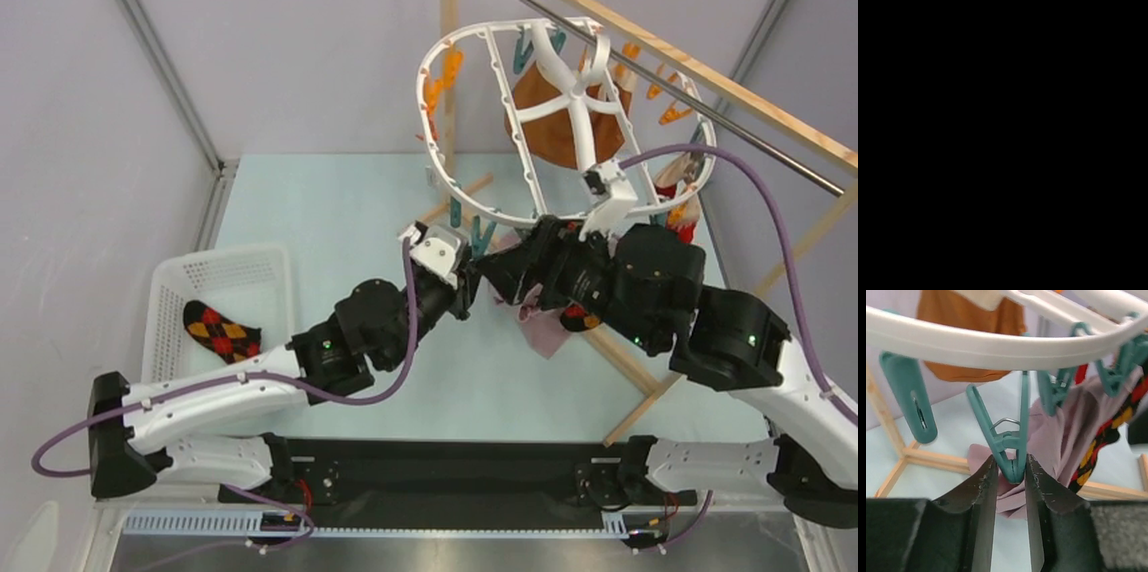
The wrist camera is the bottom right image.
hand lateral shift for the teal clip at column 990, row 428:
0.4 in to the left.
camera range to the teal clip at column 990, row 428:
4.8 in.
